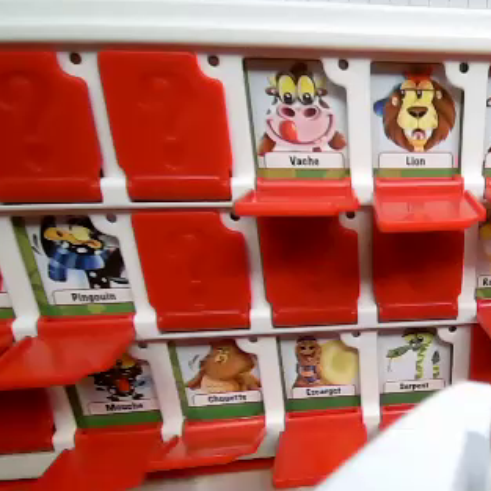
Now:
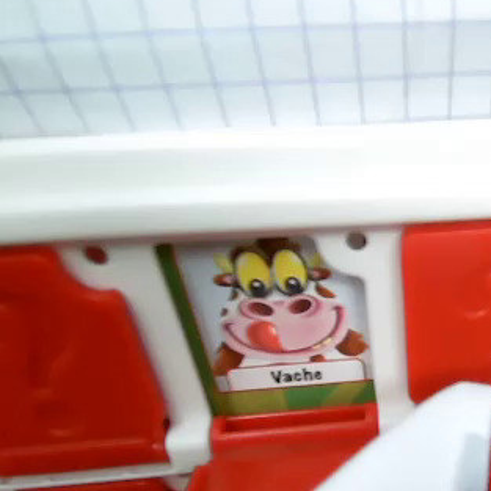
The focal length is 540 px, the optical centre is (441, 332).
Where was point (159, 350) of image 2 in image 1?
[234, 123]
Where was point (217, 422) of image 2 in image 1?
[259, 179]
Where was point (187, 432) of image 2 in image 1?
[242, 179]
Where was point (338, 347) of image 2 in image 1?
[329, 143]
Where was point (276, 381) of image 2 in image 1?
[292, 164]
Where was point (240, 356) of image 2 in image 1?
[273, 143]
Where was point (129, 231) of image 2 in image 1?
[237, 42]
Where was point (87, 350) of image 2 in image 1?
[199, 113]
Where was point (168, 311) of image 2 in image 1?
[243, 97]
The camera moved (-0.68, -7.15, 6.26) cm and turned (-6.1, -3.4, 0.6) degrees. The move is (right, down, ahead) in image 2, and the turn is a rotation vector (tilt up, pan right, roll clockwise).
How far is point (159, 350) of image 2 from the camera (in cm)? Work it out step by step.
In image 1: (234, 123)
Lens distortion: small
Without the rotation = (234, 123) rotated by (6.1, 3.4, -0.6) degrees = (259, 61)
Disparity in y = 61 − 350 = -289 px
Pixels from centre = 61 − 332 = -271 px
Depth = (focal length × move down − pixels from centre × move ahead) ÷ disparity = (540 × (-7.15) − (-271) × 6.26) ÷ (-289) = (-3861 − (-1696.46)) ÷ (-289) = -2164.54 ÷ (-289) = 7.5 cm
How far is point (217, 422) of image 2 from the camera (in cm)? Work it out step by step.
In image 1: (259, 179)
Lens distortion: small
Without the rotation = (259, 179) rotated by (6.1, 3.4, -0.6) degrees = (286, 120)
Disparity in y = 120 − 422 = -302 px
Pixels from centre = 120 − 332 = -212 px
Depth = (focal length × move down − pixels from centre × move ahead) ÷ disparity = (540 × (-7.15) − (-212) × 6.26) ÷ (-302) = (-3861 − (-1327.12)) ÷ (-302) = -2533.88 ÷ (-302) = 8.4 cm
